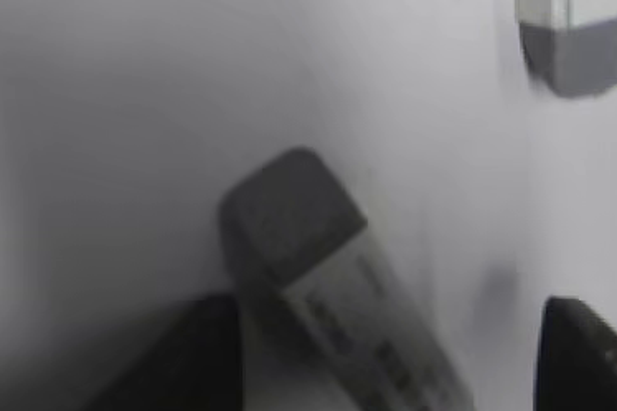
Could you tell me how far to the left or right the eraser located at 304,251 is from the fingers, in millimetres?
left by 12 millimetres
